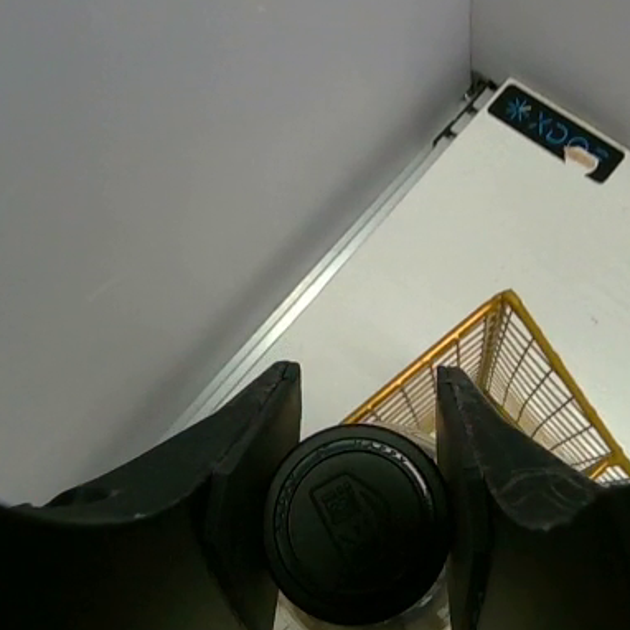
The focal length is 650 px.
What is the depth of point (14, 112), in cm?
24.9
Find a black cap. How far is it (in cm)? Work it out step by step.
Position in the image: (358, 500)
Edges: (357, 426), (357, 624)
Apparent span = 624 - 426 = 198 px
Real span ≈ 3.0 cm
Distance from the camera = focal length × real span / apparent span = 650 × 3.0 / 198 = 9.8 cm
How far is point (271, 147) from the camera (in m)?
0.399
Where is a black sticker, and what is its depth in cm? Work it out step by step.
Position in the image: (515, 108)
Edges: (498, 95), (613, 169)
Apparent span = √((613 - 498)² + (169 - 95)²) = 137 px
Real span ≈ 11.1 cm
Distance from the camera = focal length × real span / apparent span = 650 × 11.1 / 137 = 52.7 cm
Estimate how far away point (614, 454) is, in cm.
23.5
